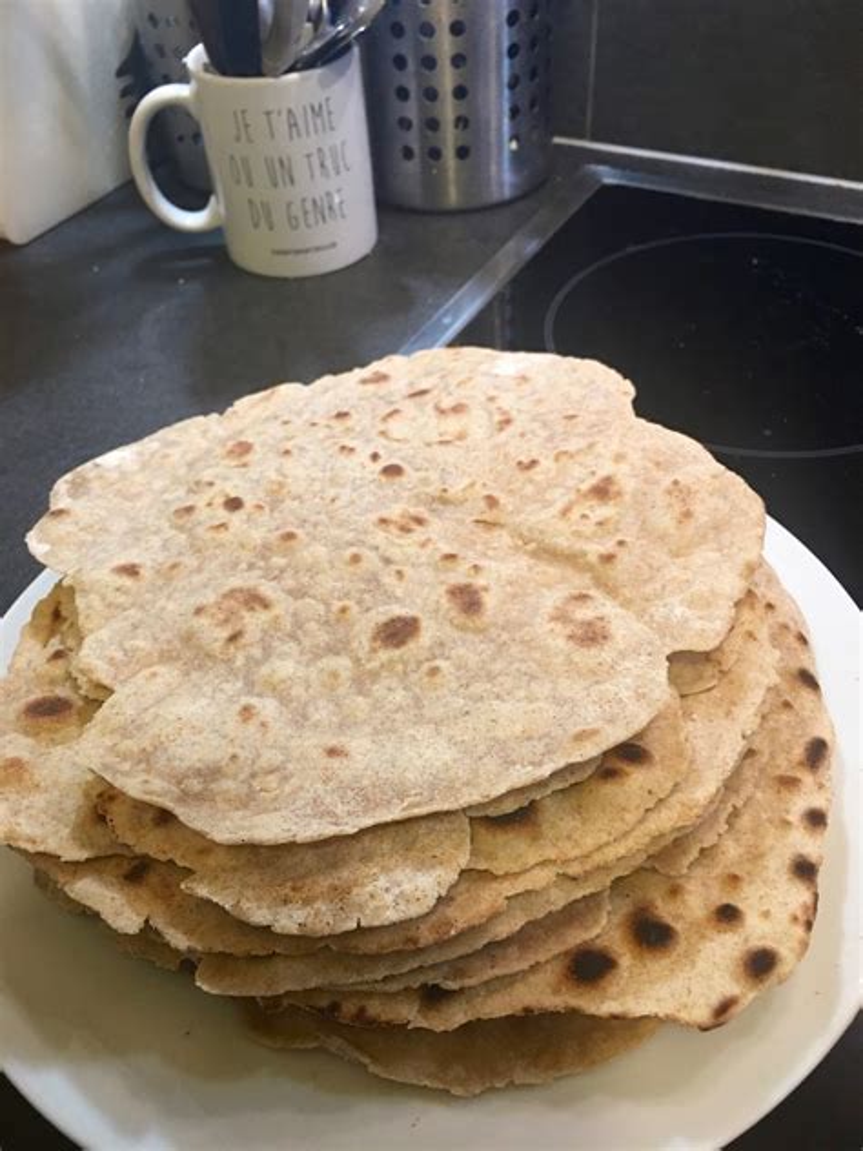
I want the one farther from the camera, the white mug or the spot at pixel x=599, y=631. Use a full sentence. -> Comparing the spot at pixel x=599, y=631 and the white mug, the more distant object is the white mug.
So how far away from us is the mug handle at x=146, y=173 in this picture? Give it in cm. Use a full sentence. -> The mug handle at x=146, y=173 has a depth from the camera of 83 cm.
The mug handle at x=146, y=173 to the top tortilla at x=392, y=589, how far? Give it in cm. Use a full sentence. -> A straight line from the mug handle at x=146, y=173 to the top tortilla at x=392, y=589 would be 34 cm long.
Say the depth of the top tortilla at x=392, y=589. Give it in cm. Use a full sentence. -> Seen from the camera, the top tortilla at x=392, y=589 lies at a depth of 58 cm.
Need depth of the spot at pixel x=760, y=42 from the camera. Give it in cm. Use a full sentence. -> Relative to the camera, the spot at pixel x=760, y=42 sits at a depth of 85 cm.
farther from camera: the spot at pixel x=736, y=519 than the spot at pixel x=659, y=223? (yes/no) -> no
